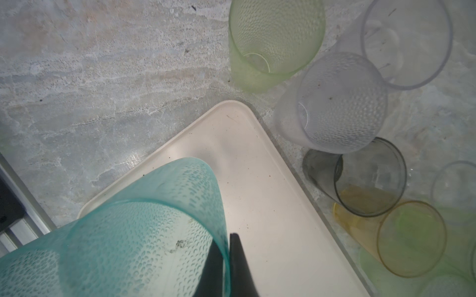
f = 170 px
How far is the point at (160, 42) from where the picture was taken?
=> Maybe 22.2 centimetres.
Depth estimate for the point at (28, 205), please.
=> About 22.4 centimetres from the camera.
Need depth of the point at (212, 122) from the camera.
=> 22.6 centimetres.
